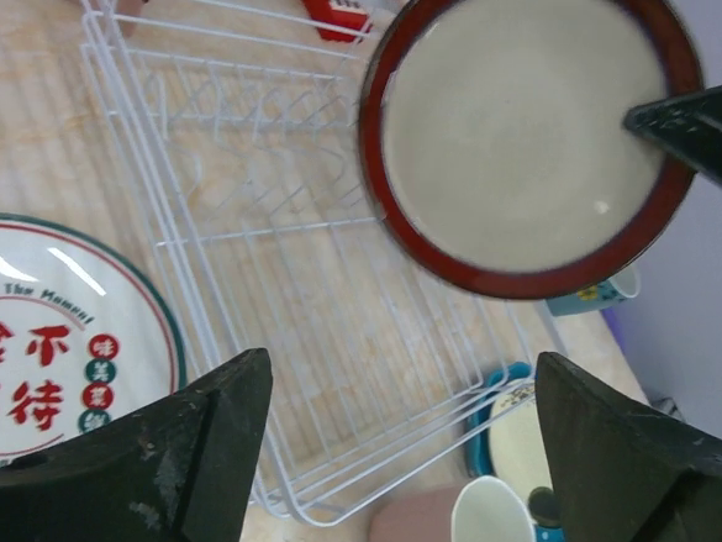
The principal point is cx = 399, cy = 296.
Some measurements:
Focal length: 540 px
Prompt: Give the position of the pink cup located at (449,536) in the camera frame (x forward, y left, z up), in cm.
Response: [33.6, -3.2, -15.2]

